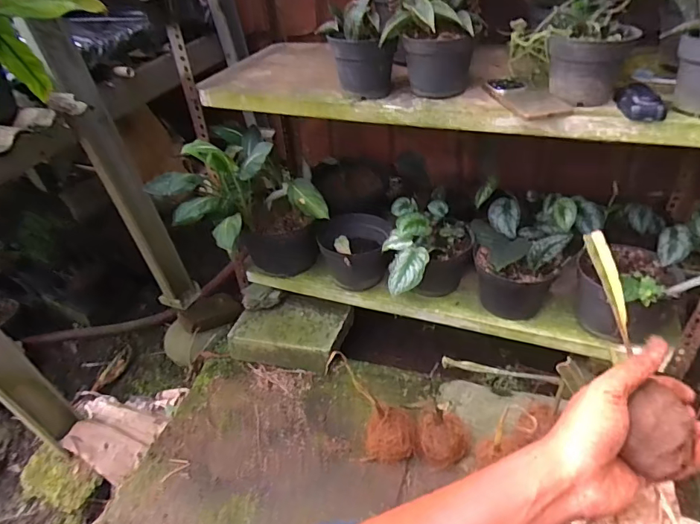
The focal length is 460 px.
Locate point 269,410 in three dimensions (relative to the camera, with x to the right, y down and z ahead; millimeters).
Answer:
(-179, 333, 1038)

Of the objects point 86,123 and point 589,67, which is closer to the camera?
point 589,67

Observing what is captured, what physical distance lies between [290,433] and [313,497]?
0.146 meters

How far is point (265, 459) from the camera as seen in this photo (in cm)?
95.1

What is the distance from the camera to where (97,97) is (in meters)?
1.000

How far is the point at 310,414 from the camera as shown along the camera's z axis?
40.16 inches

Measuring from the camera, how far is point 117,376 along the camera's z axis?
124.1 cm

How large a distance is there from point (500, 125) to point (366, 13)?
0.275 m

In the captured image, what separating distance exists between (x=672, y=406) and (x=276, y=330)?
2.902 ft

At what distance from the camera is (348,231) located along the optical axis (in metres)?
1.237

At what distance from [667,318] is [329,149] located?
3.189ft

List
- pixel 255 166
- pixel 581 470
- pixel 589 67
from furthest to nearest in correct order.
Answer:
pixel 255 166 → pixel 589 67 → pixel 581 470

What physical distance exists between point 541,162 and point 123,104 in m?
1.032

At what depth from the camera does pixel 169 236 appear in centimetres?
122.8

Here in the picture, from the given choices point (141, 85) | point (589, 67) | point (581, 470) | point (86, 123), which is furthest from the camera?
point (141, 85)

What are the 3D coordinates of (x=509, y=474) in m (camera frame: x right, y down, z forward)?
(0.118, 0.157, 0.342)

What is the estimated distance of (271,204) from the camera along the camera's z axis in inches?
43.38

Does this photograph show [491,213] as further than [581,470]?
Yes

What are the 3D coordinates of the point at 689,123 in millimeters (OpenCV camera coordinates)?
(467, -190, 638)

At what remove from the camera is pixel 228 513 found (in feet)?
2.837

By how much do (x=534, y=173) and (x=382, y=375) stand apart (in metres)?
0.643

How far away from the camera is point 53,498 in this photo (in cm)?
94.4
